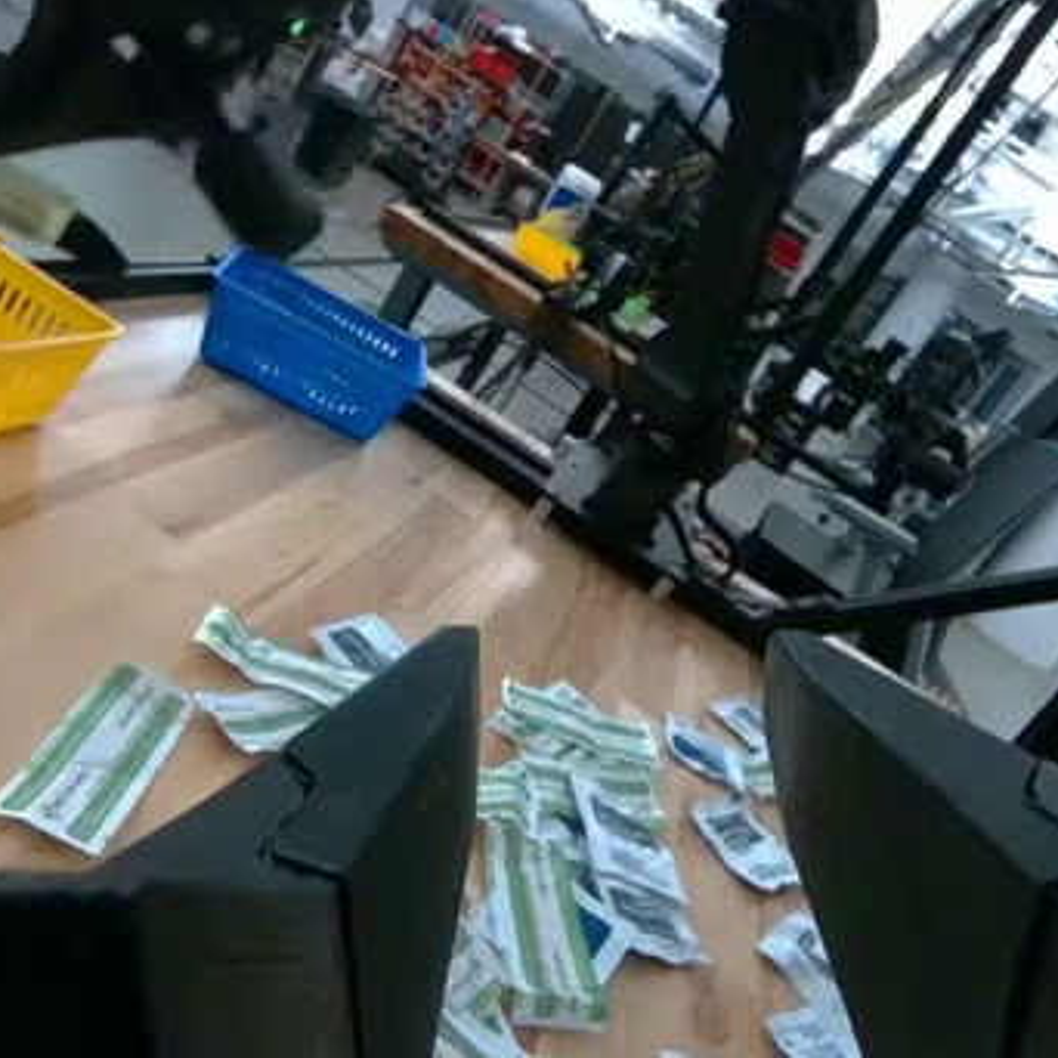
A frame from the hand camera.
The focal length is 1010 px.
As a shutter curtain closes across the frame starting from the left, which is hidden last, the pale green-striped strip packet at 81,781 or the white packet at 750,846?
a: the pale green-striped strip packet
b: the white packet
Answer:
b
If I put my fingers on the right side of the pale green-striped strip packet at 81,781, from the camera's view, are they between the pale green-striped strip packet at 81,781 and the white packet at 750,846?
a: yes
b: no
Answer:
a
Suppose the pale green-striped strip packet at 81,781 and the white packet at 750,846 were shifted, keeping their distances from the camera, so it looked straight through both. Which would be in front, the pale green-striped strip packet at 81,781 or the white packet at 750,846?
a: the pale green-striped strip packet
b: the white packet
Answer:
a
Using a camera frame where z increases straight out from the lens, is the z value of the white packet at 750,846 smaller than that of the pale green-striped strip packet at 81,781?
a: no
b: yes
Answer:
a
